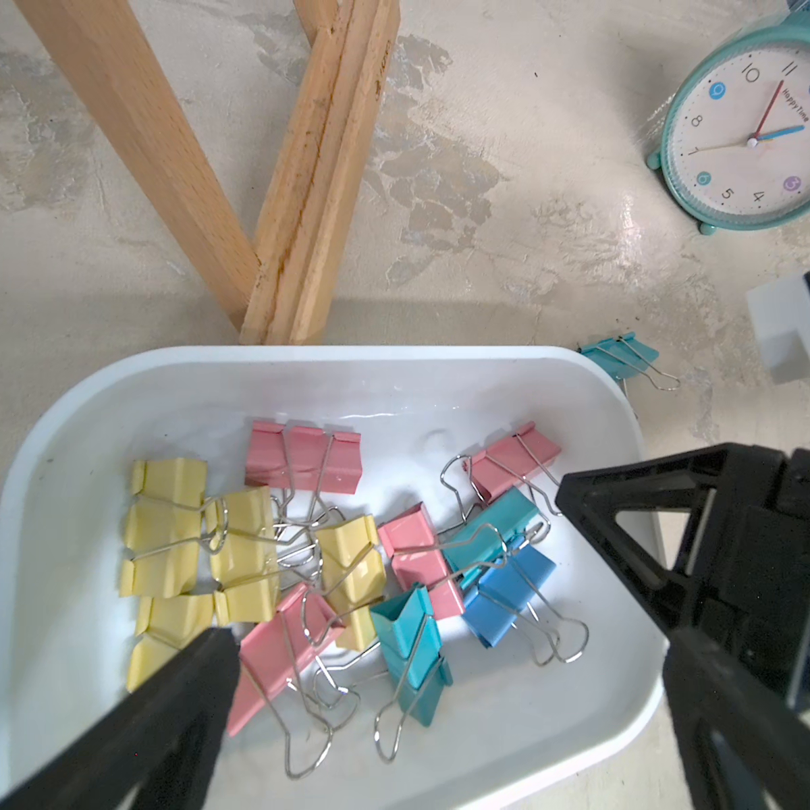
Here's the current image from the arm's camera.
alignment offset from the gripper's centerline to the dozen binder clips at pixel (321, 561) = 6.3 centimetres left, 7.2 centimetres down.
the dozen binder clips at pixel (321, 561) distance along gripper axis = 9.2 centimetres.
